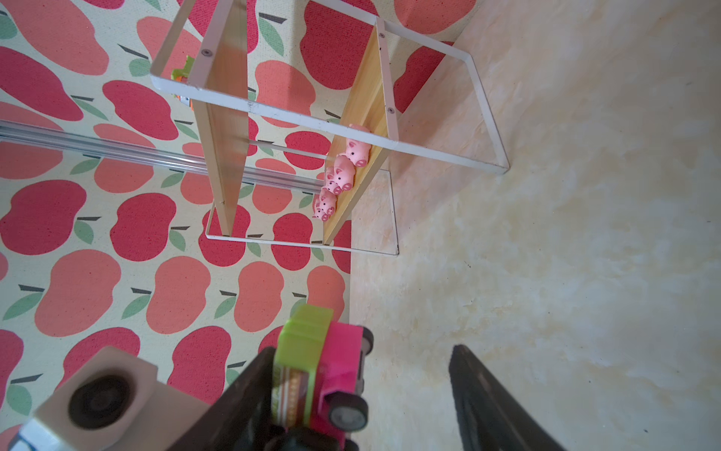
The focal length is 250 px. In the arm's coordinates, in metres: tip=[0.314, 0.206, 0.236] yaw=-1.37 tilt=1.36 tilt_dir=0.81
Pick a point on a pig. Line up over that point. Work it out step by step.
Pig: pixel (356, 149)
Spot straight below the gripper: (675, 350)
Gap right in the image ~ -0.113 m
Gap up in the image ~ 0.192 m
Image right, in the arm's axes = (cos(yaw), sin(yaw)) = (cos(-1.37), sin(-1.37)) = (0.199, -0.980)
Image up, in the arm's axes = (-sin(yaw), cos(yaw)) = (0.980, 0.199)
Move = gap right * image right + gap up * image up = -0.113 * (0.199, -0.980) + 0.192 * (0.980, 0.199) = (0.166, 0.149) m
New position = tip + move = (0.314, 0.206) + (0.166, 0.149) = (0.480, 0.355) m
Length of the move = sqrt(0.166**2 + 0.149**2) = 0.223 m
Already lined up (within 0.02 m)? 0.223 >= 0.02, so no
